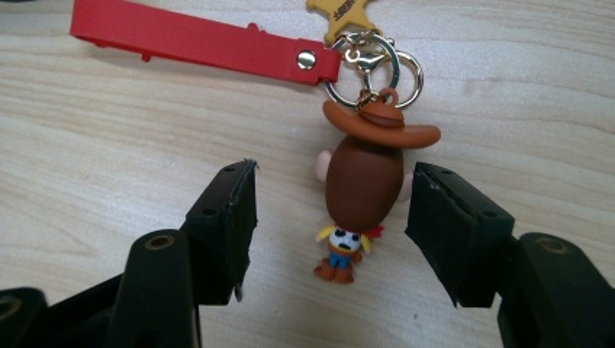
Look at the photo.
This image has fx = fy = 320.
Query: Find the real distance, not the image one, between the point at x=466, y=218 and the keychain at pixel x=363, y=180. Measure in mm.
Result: 40
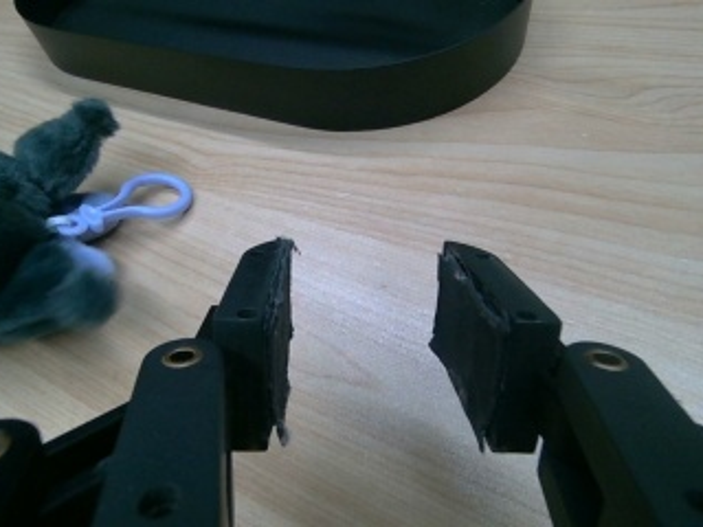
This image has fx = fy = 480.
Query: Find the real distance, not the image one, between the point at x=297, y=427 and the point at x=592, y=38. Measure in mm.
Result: 215
